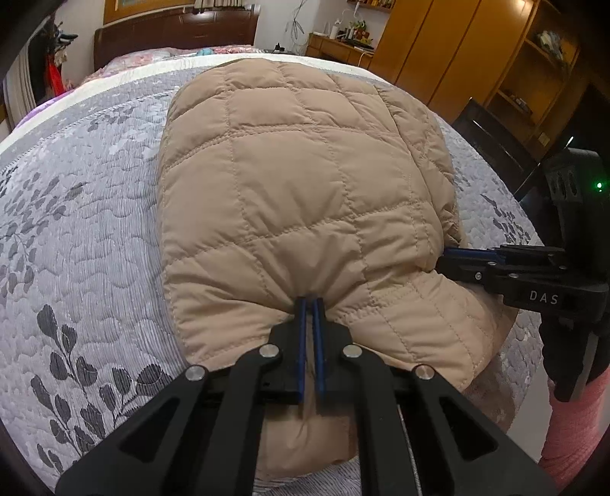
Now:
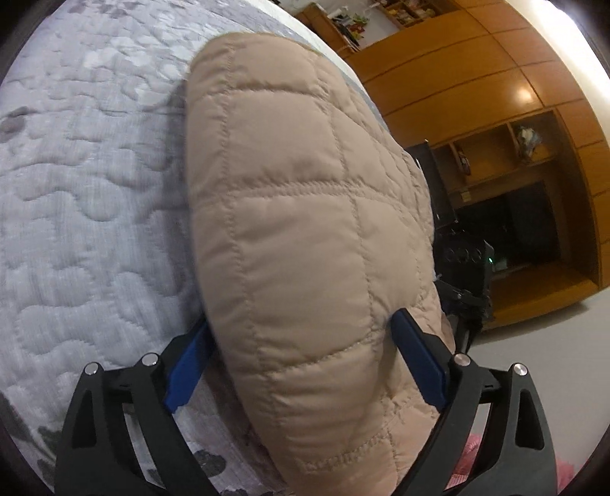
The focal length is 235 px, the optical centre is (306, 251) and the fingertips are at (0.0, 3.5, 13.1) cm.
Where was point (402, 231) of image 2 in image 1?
[304, 146]
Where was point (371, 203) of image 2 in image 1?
[257, 136]
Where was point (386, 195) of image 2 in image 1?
[294, 124]
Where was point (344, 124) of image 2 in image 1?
[240, 97]
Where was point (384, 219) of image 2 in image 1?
[271, 142]
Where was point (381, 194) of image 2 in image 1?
[284, 125]
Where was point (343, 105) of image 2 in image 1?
[250, 83]
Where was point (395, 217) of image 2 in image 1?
[297, 137]
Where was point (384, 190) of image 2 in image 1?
[291, 121]
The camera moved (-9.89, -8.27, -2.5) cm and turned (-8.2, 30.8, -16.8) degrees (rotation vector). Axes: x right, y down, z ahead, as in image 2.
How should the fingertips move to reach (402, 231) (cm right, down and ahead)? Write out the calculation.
Match in image 1: (304, 146)
Lens distortion: small
Corrected for the turn = (304, 146) rotated by (8.2, -30.8, 16.8) degrees = (206, 69)
Shift in x = 206 - 402 = -196 px
Pixels from centre = 206 - 306 = -100 px
Depth = (focal length * move right - pixels from centre * move ahead) / shift = (235 * (-9.89) - (-100) * (-2.5)) / (-196) = (-2324.15 - 250) / (-196) = -2574.15 / (-196) = 13.1 cm
Right of the camera ≈ 5.6 cm
Down from the camera ≈ -1.2 cm
From the fingertips = (right, down, depth) - fingertips = (5.6, -1.2, 13.1) - (0.0, 3.5, 13.1) = (5.6, -4.7, 0.0) cm
Would the fingertips close on that exact spot? no
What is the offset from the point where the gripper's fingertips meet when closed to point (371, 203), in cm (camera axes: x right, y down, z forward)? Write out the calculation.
Match in image 1: (257, 136)
Lens distortion: significant, but it mostly cancels in the depth
Corrected for the turn = (257, 136) rotated by (8.2, -30.8, 16.8) degrees = (141, 12)
Shift in x = 141 - 371 = -230 px
Pixels from centre = 141 - 306 = -165 px
Depth = (focal length * move right - pixels from centre * move ahead) / shift = (235 * (-9.89) - (-165) * (-2.5)) / (-230) = (-2324.15 - 412.5) / (-230) = -2736.65 / (-230) = 11.9 cm
Right of the camera ≈ 3.4 cm
Down from the camera ≈ -2.6 cm
From the fingertips = (right, down, depth) - fingertips = (3.4, -2.6, 11.9) - (0.0, 3.5, 13.1) = (3.4, -6.1, -1.2) cm
Would the fingertips close on that exact spot? no
